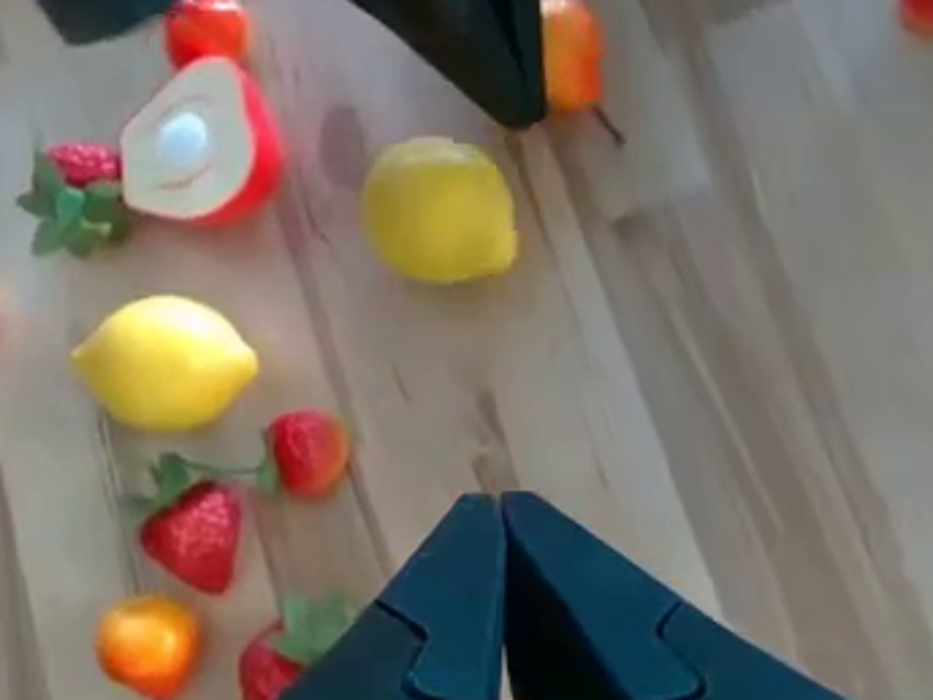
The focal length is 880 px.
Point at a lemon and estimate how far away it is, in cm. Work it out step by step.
Position in the image: (166, 362)
Edges: (114, 415), (218, 312)
Apparent span = √((218 - 114)² + (415 - 312)²) = 146 px
True span ≈ 4.6 cm
Distance = focal length · true span / apparent span = 880 · 4.6 / 146 = 27.7 cm
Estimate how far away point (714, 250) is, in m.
0.273
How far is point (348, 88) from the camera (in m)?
0.308
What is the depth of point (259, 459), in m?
0.294
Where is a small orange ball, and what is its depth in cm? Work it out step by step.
Position in the image: (147, 630)
Edges: (101, 619), (193, 666)
Apparent span = √((193 - 101)² + (666 - 619)²) = 103 px
True span ≈ 3.2 cm
Distance = focal length · true span / apparent span = 880 · 3.2 / 103 = 27.3 cm
